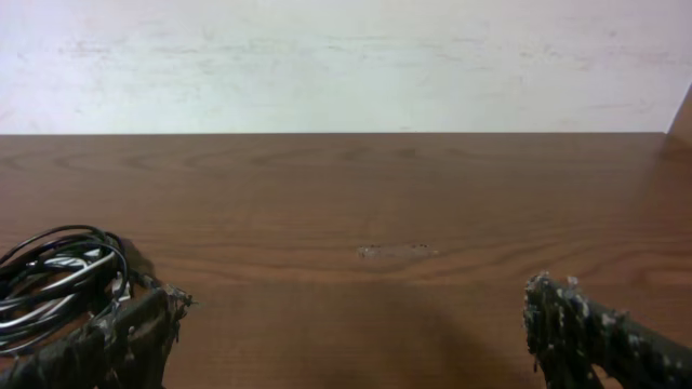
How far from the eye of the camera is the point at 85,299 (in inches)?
11.34

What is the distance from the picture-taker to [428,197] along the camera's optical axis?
444 mm

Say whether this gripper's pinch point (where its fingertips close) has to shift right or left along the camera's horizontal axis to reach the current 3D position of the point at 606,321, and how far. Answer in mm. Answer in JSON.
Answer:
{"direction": "right", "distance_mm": 52}

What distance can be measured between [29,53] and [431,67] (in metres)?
0.643

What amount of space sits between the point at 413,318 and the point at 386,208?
159 millimetres

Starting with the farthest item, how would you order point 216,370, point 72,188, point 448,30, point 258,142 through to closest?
point 258,142 > point 448,30 > point 72,188 > point 216,370

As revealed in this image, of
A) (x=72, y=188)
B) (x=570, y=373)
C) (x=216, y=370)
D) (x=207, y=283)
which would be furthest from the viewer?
(x=72, y=188)

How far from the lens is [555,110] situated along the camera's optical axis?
1.927 feet

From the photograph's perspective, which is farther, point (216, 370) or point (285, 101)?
point (285, 101)

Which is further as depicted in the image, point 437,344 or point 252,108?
point 252,108

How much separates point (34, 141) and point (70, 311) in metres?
0.465

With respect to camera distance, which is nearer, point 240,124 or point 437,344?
point 437,344

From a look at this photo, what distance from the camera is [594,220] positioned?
1.319ft

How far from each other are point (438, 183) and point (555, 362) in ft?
1.316

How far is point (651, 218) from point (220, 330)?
480mm

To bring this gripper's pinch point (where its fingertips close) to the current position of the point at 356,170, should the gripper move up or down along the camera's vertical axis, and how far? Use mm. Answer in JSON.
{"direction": "up", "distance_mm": 67}

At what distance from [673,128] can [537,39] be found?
0.302 meters

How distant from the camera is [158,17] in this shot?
526 millimetres

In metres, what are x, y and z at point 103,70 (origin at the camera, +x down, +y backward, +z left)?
(-0.199, -0.568, 0.391)

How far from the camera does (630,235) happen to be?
0.379 m

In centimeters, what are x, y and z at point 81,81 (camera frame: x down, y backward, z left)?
(-18.5, -57.8, 43.5)

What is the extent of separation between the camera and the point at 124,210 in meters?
0.416

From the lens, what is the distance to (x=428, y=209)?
421 millimetres

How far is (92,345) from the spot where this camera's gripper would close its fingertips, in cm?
5.6

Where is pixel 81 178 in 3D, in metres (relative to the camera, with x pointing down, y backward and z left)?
(-0.019, -0.480, 0.361)

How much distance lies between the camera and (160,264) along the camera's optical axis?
1.117 feet

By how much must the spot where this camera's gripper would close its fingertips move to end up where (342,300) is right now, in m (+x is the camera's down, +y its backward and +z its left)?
(0.059, -0.209, 0.000)
